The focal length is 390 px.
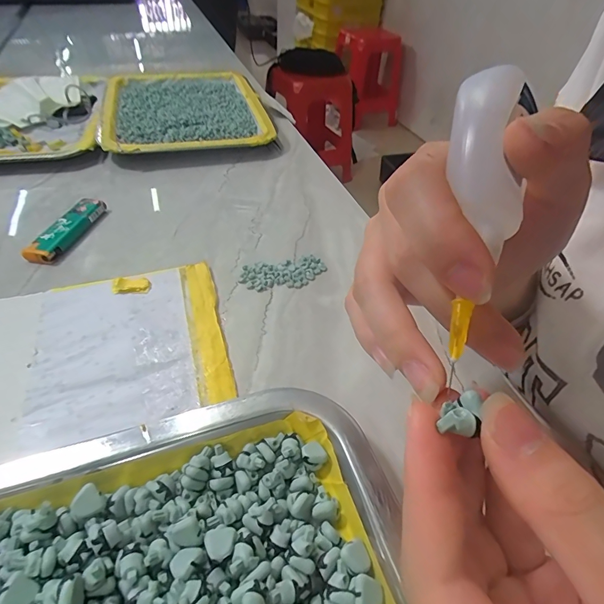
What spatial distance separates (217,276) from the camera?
291 millimetres

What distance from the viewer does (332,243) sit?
32.9 cm

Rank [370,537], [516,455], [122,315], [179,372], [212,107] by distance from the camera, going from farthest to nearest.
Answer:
1. [212,107]
2. [122,315]
3. [179,372]
4. [370,537]
5. [516,455]

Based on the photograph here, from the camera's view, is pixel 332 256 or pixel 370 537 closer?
pixel 370 537

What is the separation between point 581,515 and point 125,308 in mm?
250

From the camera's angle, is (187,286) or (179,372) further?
(187,286)

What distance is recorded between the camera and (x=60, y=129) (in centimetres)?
47.6

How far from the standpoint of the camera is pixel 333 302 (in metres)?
0.277

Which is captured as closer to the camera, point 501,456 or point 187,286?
point 501,456

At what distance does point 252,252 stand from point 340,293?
0.081 m

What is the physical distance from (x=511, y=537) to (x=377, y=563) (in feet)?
0.197

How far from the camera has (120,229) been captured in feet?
1.085

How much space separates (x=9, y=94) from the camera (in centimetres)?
47.4

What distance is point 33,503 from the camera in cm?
16.7

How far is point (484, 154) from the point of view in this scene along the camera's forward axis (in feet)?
0.391

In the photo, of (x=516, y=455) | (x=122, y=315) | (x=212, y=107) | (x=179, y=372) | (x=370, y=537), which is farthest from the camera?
(x=212, y=107)

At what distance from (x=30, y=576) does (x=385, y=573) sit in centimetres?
13.1

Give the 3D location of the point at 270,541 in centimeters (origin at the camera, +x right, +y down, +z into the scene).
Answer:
(-1.3, 9.8, 16.0)

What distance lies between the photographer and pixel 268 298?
10.93 inches

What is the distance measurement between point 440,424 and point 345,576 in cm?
8.8

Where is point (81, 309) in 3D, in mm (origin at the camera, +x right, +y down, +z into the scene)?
(-144, 5, 255)

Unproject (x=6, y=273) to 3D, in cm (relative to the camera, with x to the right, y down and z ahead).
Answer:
(-21.5, -2.1, 28.4)

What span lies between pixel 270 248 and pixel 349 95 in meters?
2.044
